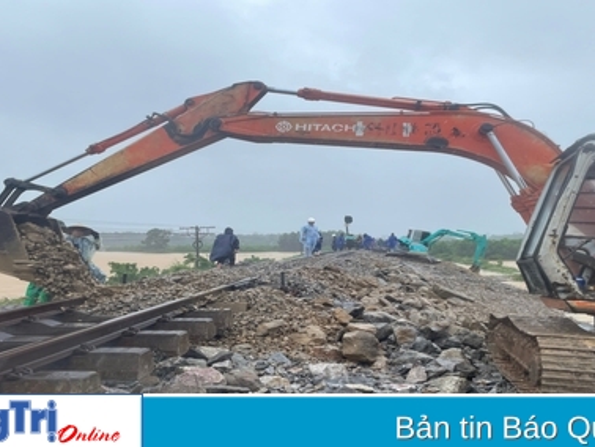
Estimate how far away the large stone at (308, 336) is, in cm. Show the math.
Endpoints: (289, 336), (327, 336)
Actual size: about 34.7 cm
Apparent size = 327 - 289 = 38 px
Focal length: about 700 px
Distance = focal length * actual size / apparent size = 700 * 34.7 / 38 = 639.2 cm
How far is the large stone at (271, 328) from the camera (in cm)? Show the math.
Endpoints: (256, 334), (285, 321)
Actual size: about 30.9 cm
Apparent size = sqrt((285 - 256)^2 + (334 - 321)^2) = 32 px
Distance = focal length * actual size / apparent size = 700 * 30.9 / 32 = 675.9 cm
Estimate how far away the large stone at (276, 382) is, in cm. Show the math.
Endpoints: (260, 382), (289, 382)
Actual size: about 21.2 cm
Apparent size = 289 - 260 = 29 px
Distance = focal length * actual size / apparent size = 700 * 21.2 / 29 = 511.7 cm
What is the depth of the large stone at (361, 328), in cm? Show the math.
Endpoints: (345, 326), (377, 329)
Actual size: about 30.1 cm
Apparent size = sqrt((377 - 345)^2 + (329 - 326)^2) = 32 px
Distance = focal length * actual size / apparent size = 700 * 30.1 / 32 = 658.4 cm
